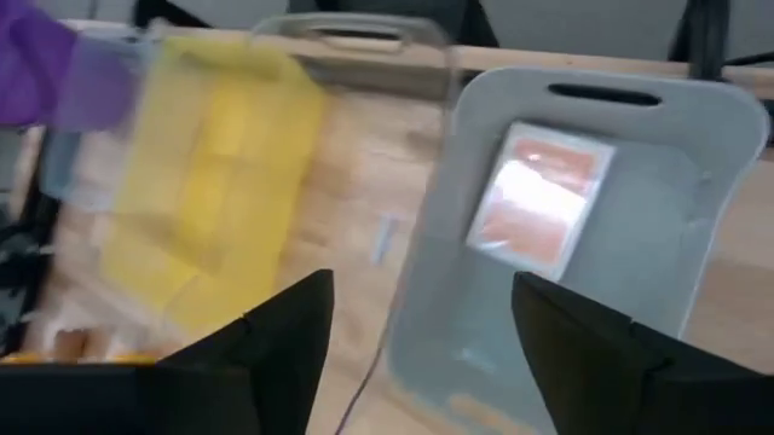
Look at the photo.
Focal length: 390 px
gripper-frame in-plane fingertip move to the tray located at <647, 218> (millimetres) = 149 to the right, 28 down
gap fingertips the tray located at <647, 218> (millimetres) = 199
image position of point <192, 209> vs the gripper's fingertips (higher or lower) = higher
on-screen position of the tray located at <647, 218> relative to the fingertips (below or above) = above
